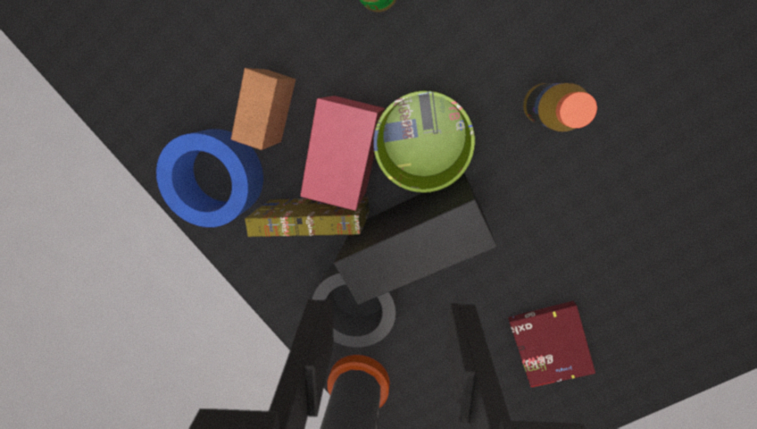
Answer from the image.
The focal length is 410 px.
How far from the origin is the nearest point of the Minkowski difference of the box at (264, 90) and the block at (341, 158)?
4.9 centimetres.
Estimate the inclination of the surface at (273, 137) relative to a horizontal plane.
90°.
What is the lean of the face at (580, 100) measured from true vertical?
90°.
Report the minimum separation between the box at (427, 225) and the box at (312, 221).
0.6 centimetres.
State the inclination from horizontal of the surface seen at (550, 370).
0°.
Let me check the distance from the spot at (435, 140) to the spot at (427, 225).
12.9 centimetres.
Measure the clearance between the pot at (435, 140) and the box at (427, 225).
1.1 centimetres.
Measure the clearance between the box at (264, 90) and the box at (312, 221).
7.4 centimetres.
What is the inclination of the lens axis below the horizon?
71°.
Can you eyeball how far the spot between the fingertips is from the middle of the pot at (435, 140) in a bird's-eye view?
0.7 centimetres.
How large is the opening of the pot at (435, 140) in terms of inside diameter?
9.8 centimetres.
